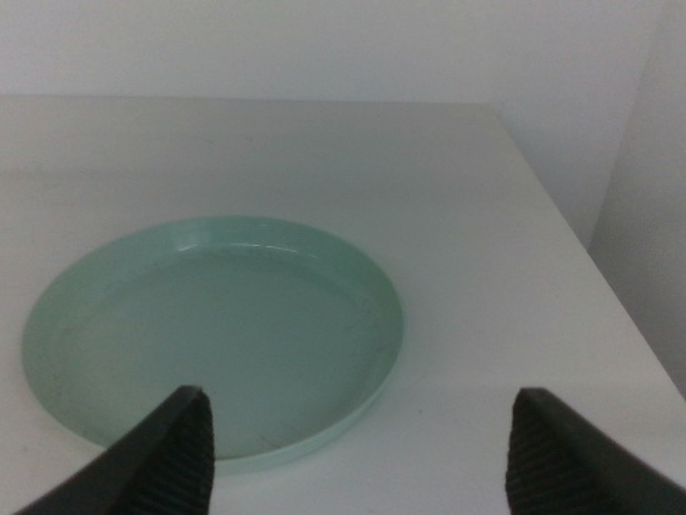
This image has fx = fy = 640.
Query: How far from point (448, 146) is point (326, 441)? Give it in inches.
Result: 13 in
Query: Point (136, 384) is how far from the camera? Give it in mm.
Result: 306 mm
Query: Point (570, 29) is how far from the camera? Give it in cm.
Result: 60 cm
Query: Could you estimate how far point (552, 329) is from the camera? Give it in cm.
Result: 35 cm
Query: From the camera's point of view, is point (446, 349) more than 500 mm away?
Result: no
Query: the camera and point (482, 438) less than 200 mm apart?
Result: no
